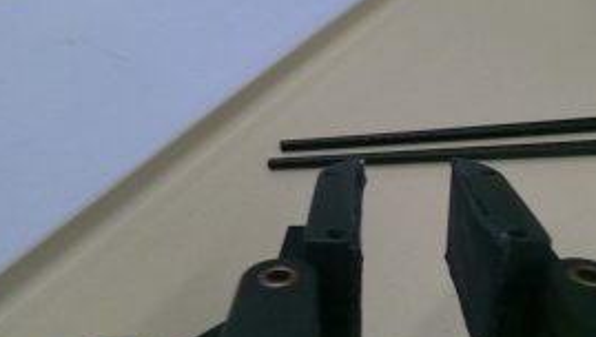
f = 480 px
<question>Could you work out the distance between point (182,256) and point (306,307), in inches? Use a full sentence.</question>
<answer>As the crow flies, point (182,256) to point (306,307) is 5 in.</answer>
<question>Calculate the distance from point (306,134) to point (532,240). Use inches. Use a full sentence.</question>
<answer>Going straight from point (306,134) to point (532,240) covers 6 in.</answer>
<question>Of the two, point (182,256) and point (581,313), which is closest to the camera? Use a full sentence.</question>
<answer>Comparing point (182,256) with point (581,313), the nearer to the camera is point (581,313).</answer>
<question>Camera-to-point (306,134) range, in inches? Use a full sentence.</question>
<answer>Point (306,134) has a depth from the camera of 9 in.</answer>
